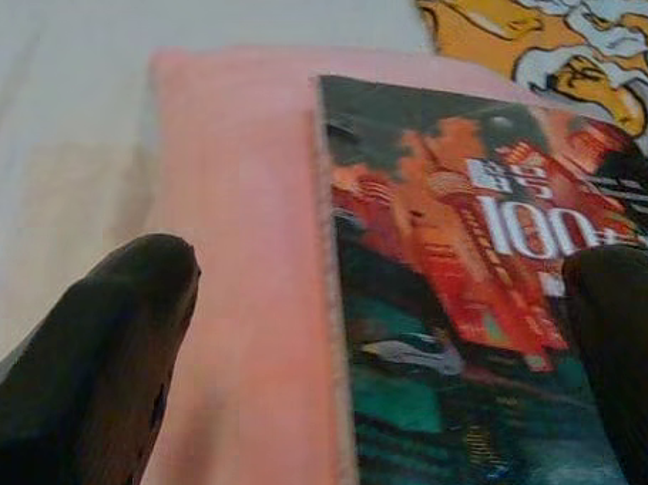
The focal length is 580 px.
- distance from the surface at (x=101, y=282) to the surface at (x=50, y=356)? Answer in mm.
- 16 millimeters.
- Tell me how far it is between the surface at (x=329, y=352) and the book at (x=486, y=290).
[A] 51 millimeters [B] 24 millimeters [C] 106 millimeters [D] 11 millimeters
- [A]
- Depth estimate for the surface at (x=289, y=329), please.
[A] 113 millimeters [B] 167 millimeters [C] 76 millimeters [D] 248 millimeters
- [B]
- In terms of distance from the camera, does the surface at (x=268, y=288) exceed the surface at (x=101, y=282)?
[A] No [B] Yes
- [B]
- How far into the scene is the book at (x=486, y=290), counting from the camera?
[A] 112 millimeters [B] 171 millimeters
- [B]
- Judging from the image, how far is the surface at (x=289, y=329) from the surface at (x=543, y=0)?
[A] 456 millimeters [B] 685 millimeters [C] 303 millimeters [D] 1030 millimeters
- [B]
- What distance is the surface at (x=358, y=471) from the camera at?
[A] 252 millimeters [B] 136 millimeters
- [B]
